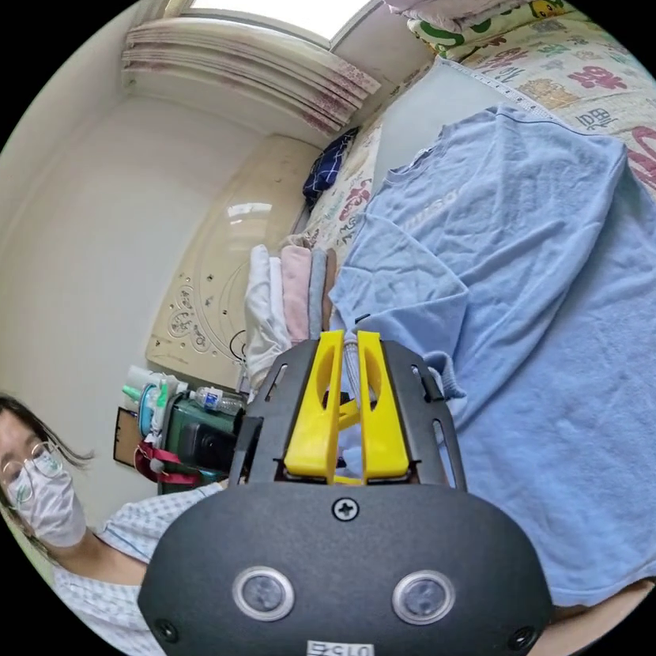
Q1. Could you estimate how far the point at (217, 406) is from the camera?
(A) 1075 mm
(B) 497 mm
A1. (A)

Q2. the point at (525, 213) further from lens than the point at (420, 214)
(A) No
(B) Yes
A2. (A)

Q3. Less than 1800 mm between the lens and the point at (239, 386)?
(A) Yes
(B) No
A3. (A)

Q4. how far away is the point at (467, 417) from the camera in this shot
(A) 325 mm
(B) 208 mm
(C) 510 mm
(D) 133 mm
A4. (B)

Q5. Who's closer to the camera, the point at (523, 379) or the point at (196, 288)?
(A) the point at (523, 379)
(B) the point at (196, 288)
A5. (A)

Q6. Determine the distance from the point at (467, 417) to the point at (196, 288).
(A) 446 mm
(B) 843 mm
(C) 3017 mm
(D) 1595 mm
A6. (D)

